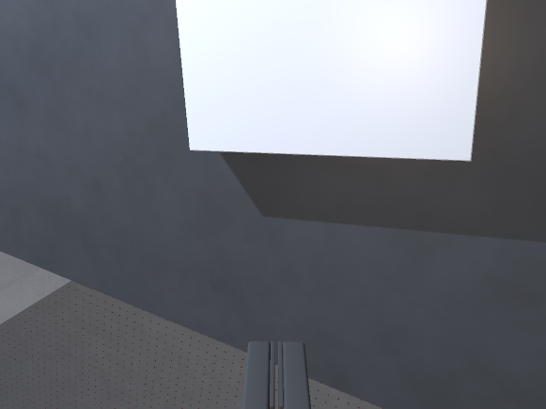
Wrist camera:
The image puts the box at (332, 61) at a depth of 35 cm.
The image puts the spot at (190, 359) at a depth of 160 cm.
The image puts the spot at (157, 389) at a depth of 172 cm.
